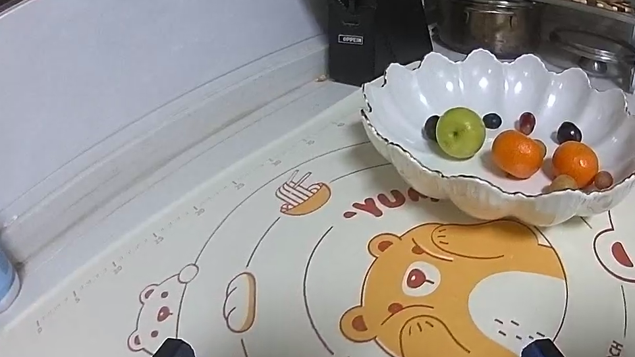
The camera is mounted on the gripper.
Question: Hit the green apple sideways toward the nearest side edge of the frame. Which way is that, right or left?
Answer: Right.

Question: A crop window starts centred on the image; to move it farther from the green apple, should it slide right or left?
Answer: Left.

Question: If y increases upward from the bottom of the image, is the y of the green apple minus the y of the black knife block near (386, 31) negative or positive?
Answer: Negative.

